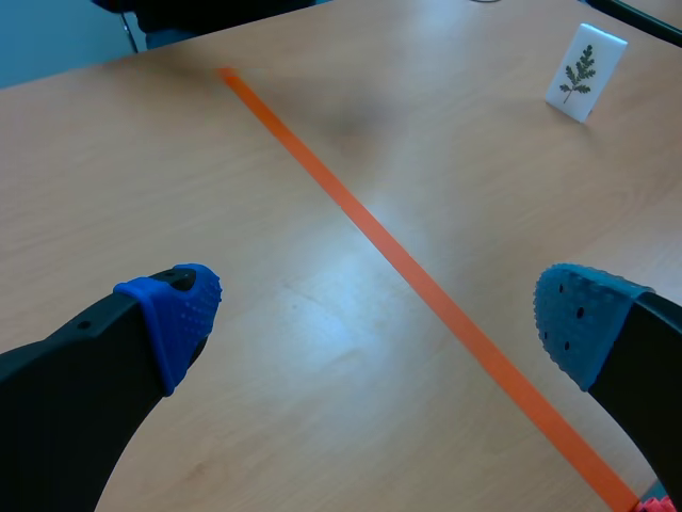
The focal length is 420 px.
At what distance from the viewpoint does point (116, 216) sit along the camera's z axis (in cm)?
38.5

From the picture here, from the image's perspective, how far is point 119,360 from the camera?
0.078 metres

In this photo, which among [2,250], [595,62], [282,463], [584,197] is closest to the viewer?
[282,463]

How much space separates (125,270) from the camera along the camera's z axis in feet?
1.153

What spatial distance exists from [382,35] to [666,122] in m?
0.376

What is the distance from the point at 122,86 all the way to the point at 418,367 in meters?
0.473

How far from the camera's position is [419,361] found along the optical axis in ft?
1.025

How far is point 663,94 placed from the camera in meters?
0.529

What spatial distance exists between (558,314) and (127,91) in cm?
54.6

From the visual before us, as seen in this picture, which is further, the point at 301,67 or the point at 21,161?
the point at 301,67

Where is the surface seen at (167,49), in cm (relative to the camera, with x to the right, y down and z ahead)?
(-23.4, -28.4, 54.8)

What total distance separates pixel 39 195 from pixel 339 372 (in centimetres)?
33.4

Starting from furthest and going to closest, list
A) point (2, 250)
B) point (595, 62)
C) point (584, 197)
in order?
1. point (595, 62)
2. point (584, 197)
3. point (2, 250)

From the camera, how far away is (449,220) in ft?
1.289

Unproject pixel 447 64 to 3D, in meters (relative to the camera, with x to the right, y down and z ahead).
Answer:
(0.134, -0.263, 0.548)

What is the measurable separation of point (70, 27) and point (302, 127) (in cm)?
74.9

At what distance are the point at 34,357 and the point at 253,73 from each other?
529 millimetres

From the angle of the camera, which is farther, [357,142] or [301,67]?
[301,67]

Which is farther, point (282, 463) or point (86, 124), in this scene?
point (86, 124)

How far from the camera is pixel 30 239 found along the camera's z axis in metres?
0.367

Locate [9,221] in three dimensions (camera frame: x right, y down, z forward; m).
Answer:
(-0.306, -0.039, 0.378)

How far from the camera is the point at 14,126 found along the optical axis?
0.452 m

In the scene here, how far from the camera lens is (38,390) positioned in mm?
62
